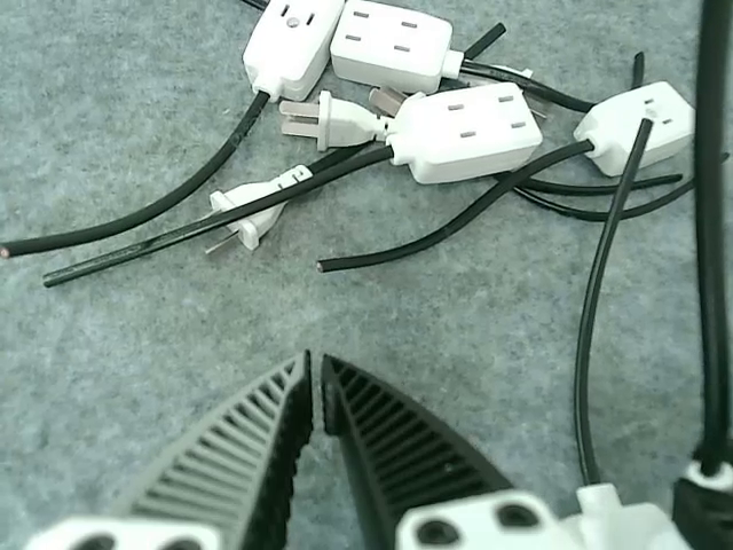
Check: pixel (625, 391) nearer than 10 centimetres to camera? no
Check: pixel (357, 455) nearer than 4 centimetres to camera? no
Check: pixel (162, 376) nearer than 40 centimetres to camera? yes
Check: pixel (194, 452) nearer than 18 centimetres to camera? yes
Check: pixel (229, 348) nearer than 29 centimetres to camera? yes
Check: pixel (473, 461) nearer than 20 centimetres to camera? yes
